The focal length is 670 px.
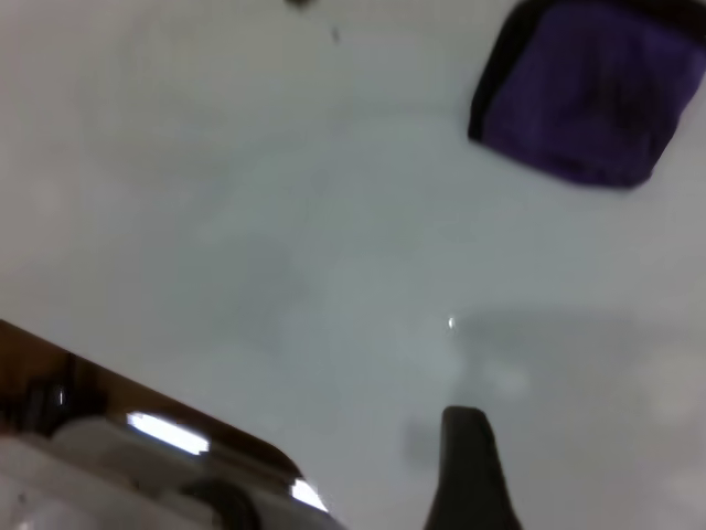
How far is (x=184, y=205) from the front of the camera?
16.08 inches

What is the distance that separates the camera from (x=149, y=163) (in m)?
0.415

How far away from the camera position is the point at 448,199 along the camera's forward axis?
385mm

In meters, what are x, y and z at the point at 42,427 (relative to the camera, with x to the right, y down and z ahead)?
(-0.183, 0.095, 0.407)

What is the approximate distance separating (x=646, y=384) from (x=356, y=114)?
220 mm

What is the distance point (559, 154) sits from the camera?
36.7cm

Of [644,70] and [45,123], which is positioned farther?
[45,123]

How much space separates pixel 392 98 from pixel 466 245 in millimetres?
98

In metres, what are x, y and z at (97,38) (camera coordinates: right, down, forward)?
(-0.159, -0.148, 0.432)

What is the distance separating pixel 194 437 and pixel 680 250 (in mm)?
289

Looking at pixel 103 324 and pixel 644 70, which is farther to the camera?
pixel 103 324

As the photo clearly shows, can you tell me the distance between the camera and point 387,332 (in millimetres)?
380

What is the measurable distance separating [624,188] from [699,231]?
44 mm

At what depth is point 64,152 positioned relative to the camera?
1.394ft

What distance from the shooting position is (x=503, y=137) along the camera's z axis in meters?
0.374

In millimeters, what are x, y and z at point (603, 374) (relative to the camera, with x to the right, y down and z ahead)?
(137, 56, 361)

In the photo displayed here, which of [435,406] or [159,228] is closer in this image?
[435,406]

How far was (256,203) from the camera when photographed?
402 mm

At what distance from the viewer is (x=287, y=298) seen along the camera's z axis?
15.42 inches

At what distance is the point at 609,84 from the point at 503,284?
0.121 m

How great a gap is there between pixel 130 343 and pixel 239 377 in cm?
7.0
